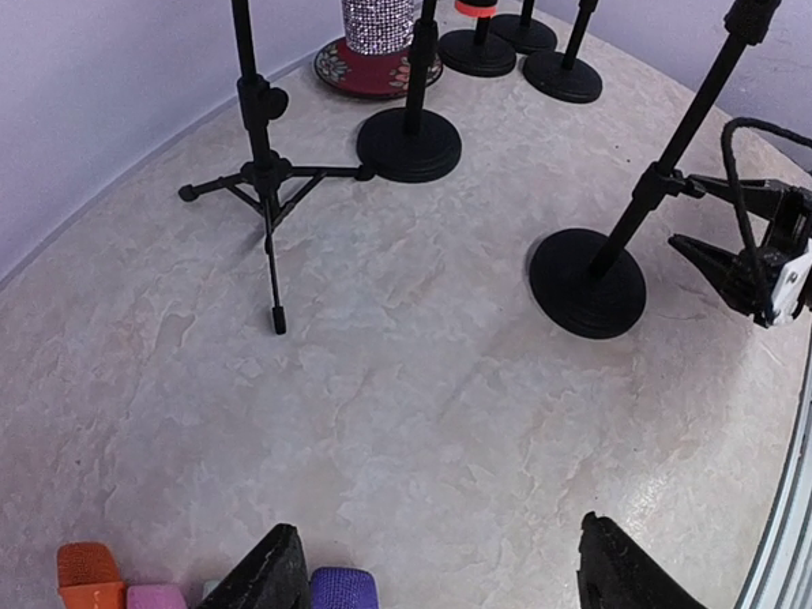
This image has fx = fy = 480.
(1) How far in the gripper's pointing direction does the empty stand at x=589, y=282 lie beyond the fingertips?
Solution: 31.2 centimetres
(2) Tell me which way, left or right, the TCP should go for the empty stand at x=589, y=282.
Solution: Right
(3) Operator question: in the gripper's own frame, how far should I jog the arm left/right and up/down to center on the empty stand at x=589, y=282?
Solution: 13.3 centimetres right; 7.2 centimetres down
